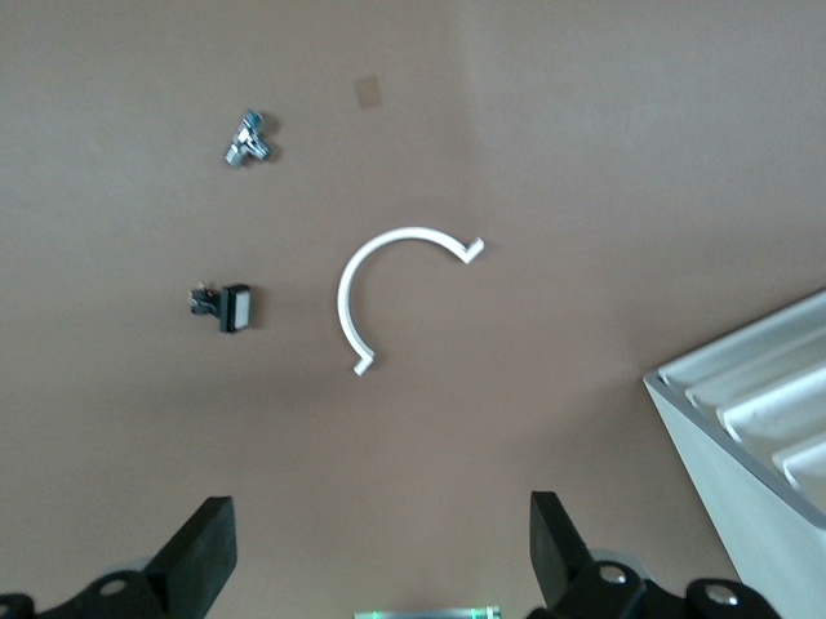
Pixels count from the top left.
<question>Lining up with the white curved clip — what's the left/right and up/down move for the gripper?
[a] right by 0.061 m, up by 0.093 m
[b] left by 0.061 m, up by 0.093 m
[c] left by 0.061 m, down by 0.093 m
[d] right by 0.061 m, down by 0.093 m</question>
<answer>a</answer>
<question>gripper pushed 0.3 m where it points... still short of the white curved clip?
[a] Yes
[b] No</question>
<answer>a</answer>
